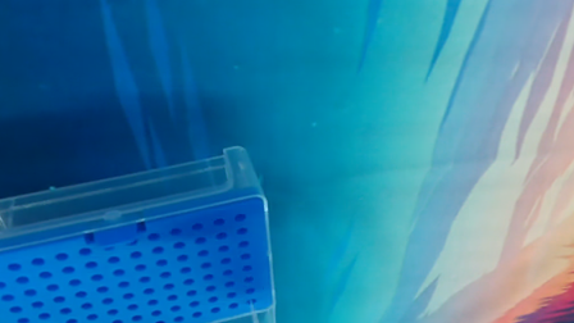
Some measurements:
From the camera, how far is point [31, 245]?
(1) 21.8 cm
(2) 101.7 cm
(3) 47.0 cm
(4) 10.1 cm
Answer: 1
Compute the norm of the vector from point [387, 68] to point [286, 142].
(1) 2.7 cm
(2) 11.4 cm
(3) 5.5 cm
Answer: 3
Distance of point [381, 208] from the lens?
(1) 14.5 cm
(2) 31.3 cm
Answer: 2
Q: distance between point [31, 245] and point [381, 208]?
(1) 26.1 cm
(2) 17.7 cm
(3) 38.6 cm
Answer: 2
